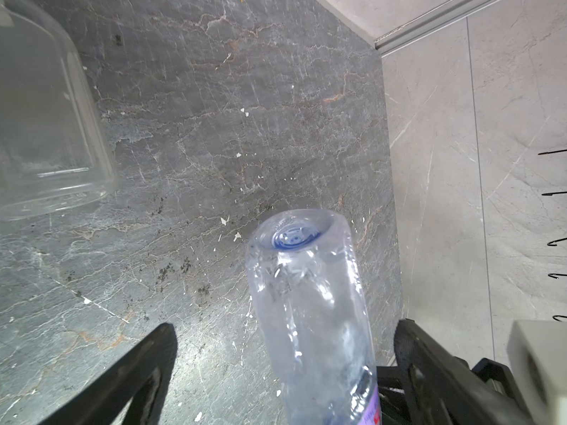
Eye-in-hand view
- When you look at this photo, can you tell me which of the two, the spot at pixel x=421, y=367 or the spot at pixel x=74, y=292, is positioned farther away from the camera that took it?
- The spot at pixel x=74, y=292 is the farther one.
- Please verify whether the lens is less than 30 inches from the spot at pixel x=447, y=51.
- Yes.
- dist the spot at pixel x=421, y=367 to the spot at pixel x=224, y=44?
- My estimate is 12.6 inches.
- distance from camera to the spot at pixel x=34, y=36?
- Around 6.5 inches.
